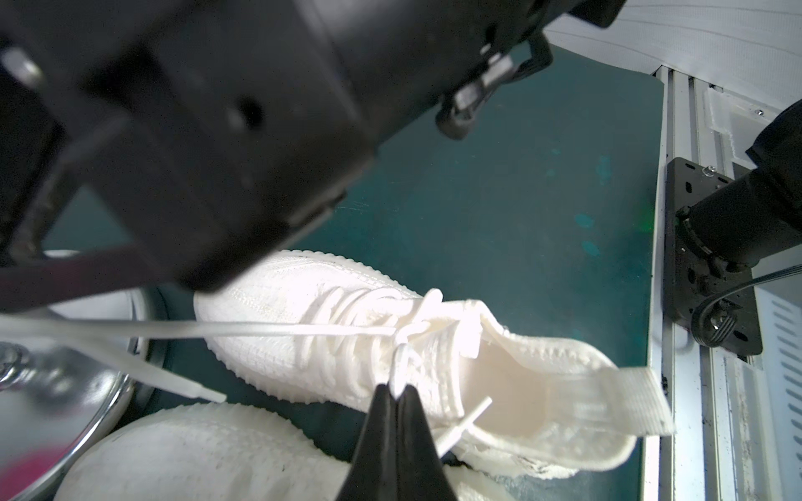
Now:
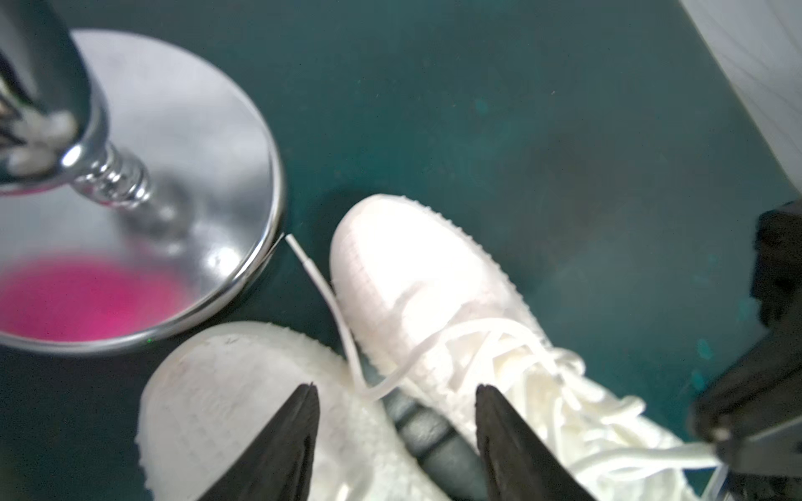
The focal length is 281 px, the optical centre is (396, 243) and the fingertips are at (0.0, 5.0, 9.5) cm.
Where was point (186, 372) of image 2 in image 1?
[79, 479]
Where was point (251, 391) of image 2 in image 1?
[139, 466]
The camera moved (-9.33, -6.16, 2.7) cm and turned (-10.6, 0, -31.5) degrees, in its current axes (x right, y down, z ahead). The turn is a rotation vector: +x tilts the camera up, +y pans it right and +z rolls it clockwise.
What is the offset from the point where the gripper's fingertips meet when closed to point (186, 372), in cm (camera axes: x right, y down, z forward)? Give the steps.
In image 1: (79, 479)
Lens distortion: small
Without the rotation = (79, 479) rotated by (10.6, 0, 31.5) degrees = (43, 228)
Shift in y = 228 - 372 = -144 px
Pixels from centre = 228 - 243 = -15 px
Depth = (focal length × move down - pixels from centre × move ahead) / shift = (281 × (-6.16) - (-15) × 2.7) / (-144) = (-1730.96 - (-40.5)) / (-144) = -1690.46 / (-144) = 11.7 cm
Right of the camera ≈ -8.8 cm
Down from the camera ≈ 5.1 cm
Offset = (right, down, depth) - fingertips = (-8.8, 5.1, 11.7) - (0.0, 5.0, 9.5) = (-8.8, 0.1, 2.2) cm
Between the fingers? no
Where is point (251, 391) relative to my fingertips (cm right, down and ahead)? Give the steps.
In image 1: (139, 466)
Lens distortion: small
Without the rotation = (139, 466) rotated by (10.6, 0, 31.5) degrees = (98, 247)
Shift in x = 98 - 251 = -153 px
Pixels from centre = 98 - 396 = -298 px
Depth = (focal length × move right - pixels from centre × move ahead) / shift = (281 × (-9.33) - (-298) × 2.7) / (-153) = (-2621.73 - (-804.6)) / (-153) = -1817.13 / (-153) = 11.9 cm
Right of the camera ≈ -6.2 cm
Down from the camera ≈ 5.9 cm
Offset = (right, down, depth) - fingertips = (-6.2, 5.9, 11.9) - (0.0, 5.0, 9.5) = (-6.2, 0.9, 2.4) cm
Between the fingers? no
